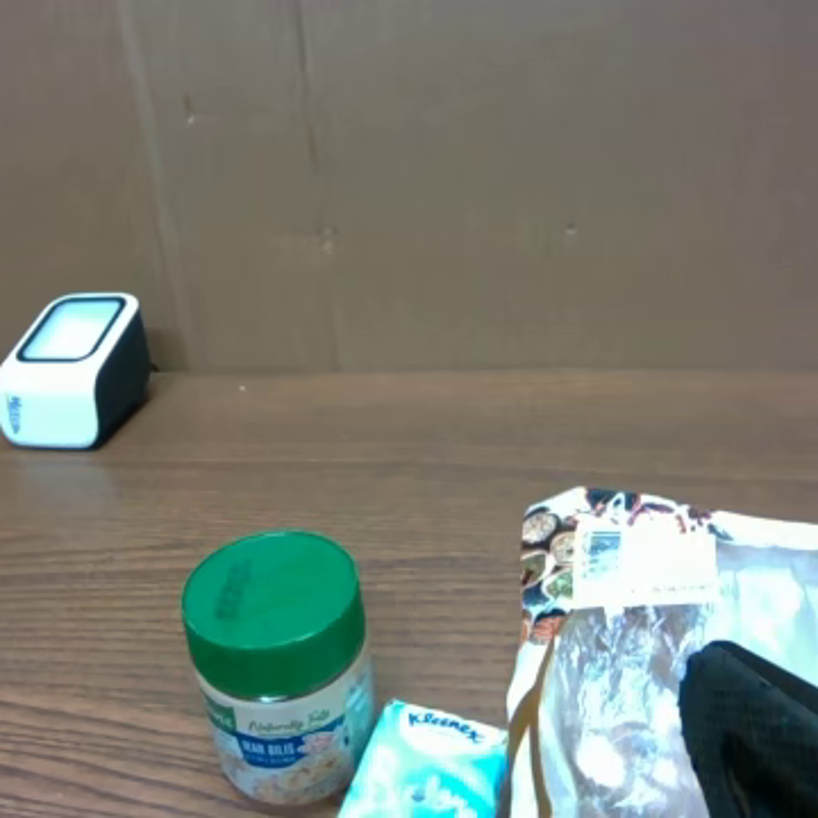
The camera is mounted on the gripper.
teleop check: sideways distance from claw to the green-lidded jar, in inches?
left by 0.8 in
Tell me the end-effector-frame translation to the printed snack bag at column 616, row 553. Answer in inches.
right by 4.1 in, then down by 3.6 in, then forward by 6.1 in
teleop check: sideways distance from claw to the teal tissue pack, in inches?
right by 1.2 in
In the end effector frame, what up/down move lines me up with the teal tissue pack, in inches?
down by 6.0 in
